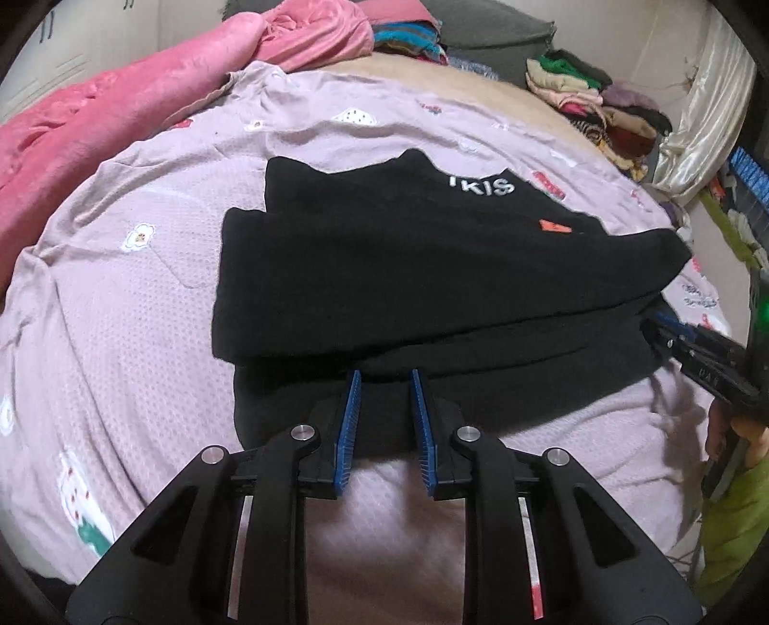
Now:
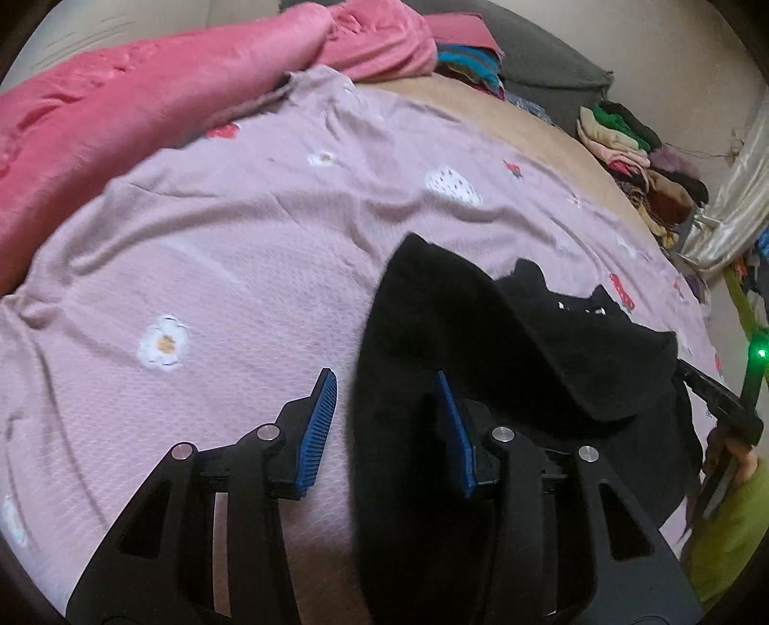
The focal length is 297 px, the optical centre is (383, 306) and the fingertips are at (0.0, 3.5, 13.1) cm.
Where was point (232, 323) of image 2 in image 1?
[183, 216]
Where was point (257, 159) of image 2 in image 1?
[206, 134]
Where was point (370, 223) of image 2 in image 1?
[278, 145]
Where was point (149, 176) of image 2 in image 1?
[128, 156]
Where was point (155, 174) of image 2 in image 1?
[132, 154]
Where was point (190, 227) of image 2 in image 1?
[158, 177]
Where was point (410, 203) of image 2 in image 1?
[309, 129]
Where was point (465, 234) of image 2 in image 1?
[360, 144]
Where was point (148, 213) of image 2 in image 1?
[129, 177]
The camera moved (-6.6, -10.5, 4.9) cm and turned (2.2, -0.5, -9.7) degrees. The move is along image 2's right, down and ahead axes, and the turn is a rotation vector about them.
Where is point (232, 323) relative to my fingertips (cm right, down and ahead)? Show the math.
Match in image 1: (183, 216)
Lens distortion: too large to triangulate
Depth ~ 15.4 cm
Right of the camera ~ -8.7 cm
Down from the camera ~ 1.0 cm
Offset = (right, down, depth) - fingertips = (-8.7, 1.0, 15.4) - (0.0, 3.5, 13.1) = (-8.7, -2.5, 2.3) cm
Between the fingers? no
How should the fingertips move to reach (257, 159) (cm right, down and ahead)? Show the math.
Match in image 1: (206, 134)
Lens distortion: too large to triangulate
Depth ~ 25.8 cm
Right of the camera ~ -13.0 cm
Down from the camera ~ -15.1 cm
Offset = (right, down, depth) - fingertips = (-13.0, -15.1, 25.8) - (0.0, 3.5, 13.1) = (-13.0, -18.6, 12.7) cm
Between the fingers? no
